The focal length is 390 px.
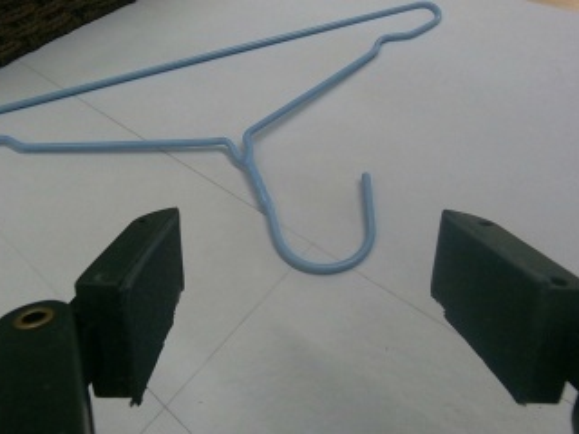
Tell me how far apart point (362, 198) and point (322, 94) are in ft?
0.292

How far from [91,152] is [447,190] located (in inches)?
7.97

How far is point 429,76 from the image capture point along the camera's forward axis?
0.266m

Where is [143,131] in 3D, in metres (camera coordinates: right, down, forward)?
(-0.091, -0.054, 0.240)

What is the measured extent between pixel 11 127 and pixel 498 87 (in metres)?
0.316

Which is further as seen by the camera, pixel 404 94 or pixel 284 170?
pixel 404 94

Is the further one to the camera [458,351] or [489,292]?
[458,351]

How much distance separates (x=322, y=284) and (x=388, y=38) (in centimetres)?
20.9

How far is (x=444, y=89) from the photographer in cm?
25.7

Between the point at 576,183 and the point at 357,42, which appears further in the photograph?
the point at 357,42

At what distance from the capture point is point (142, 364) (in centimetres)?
7.1

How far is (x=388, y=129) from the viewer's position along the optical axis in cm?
23.5

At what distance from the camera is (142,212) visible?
7.86 inches

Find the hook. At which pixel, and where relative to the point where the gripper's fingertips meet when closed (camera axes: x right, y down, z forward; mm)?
(322,268), offset (11, 14, 63)

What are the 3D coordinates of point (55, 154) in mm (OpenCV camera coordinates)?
(-141, -38, 229)

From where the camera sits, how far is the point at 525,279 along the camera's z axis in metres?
0.074

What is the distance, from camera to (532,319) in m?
0.073

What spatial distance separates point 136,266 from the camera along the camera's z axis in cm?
7.1
